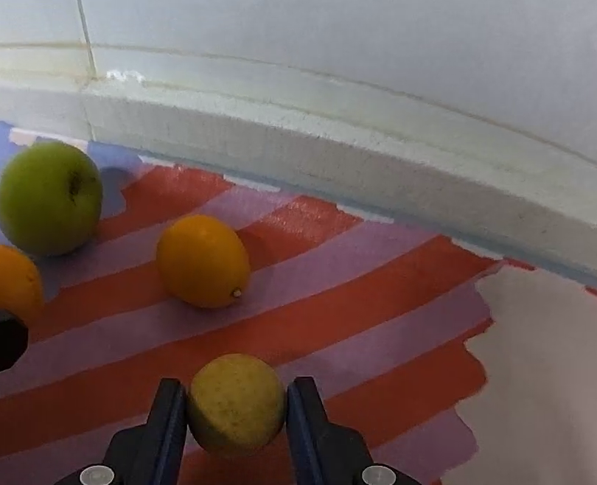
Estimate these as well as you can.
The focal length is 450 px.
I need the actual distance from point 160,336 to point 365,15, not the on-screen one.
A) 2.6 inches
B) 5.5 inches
B
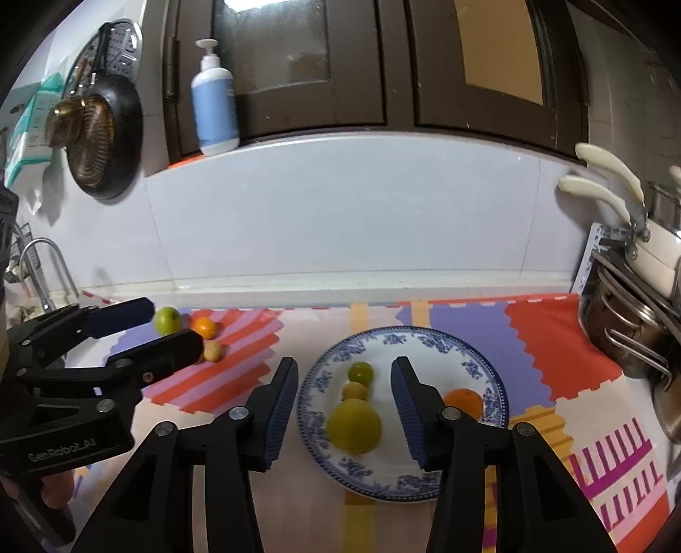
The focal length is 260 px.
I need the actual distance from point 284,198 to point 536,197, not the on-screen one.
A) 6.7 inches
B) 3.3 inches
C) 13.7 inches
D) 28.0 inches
C
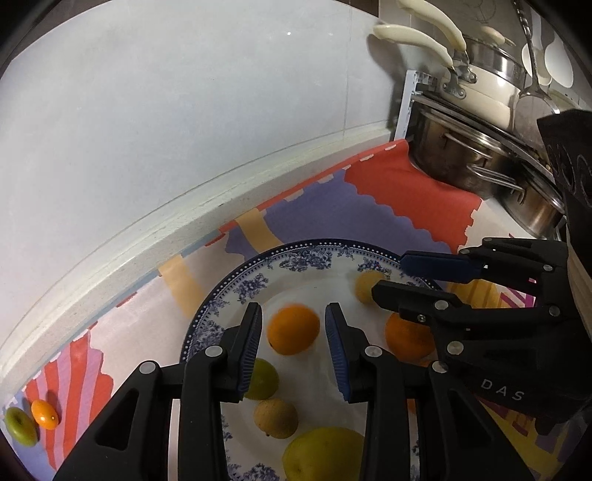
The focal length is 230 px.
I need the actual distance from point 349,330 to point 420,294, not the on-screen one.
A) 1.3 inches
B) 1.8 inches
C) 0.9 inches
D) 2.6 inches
B
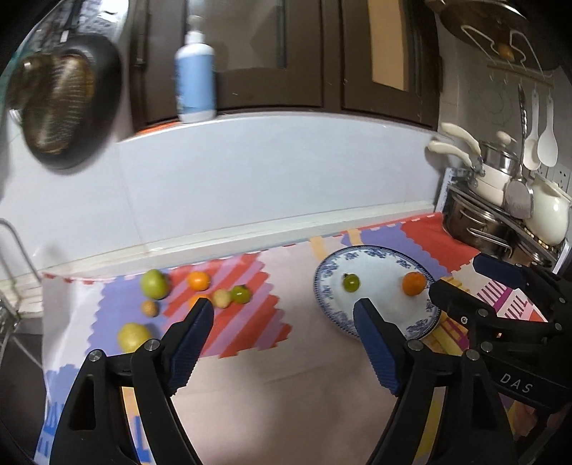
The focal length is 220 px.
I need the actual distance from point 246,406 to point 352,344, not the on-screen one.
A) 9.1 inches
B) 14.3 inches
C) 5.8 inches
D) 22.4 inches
C
